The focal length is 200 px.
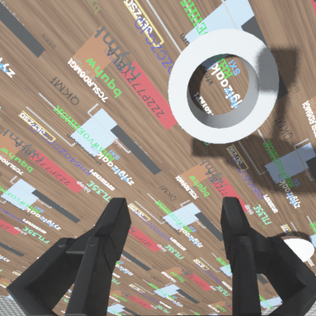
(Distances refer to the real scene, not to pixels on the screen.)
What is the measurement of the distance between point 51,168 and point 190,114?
25.9cm

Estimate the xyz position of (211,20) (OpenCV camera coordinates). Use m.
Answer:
(0.059, -0.148, 0.208)

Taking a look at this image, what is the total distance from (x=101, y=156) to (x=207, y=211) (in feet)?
0.69

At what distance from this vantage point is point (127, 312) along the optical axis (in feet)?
2.07

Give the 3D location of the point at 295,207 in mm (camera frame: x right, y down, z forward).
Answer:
(250, 91, 316)

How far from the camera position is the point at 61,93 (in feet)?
0.93

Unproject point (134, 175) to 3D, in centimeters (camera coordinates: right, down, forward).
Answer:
(-3.7, 3.0, 33.7)

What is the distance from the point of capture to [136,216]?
388 mm

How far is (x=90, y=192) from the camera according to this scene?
372mm

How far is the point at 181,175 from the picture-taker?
0.32 meters

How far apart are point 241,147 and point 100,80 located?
0.694 ft

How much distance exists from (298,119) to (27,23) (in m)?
0.35

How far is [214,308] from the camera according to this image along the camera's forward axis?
552 mm

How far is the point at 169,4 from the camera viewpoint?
210 mm

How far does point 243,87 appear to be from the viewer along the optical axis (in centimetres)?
23.4

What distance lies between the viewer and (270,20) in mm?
196
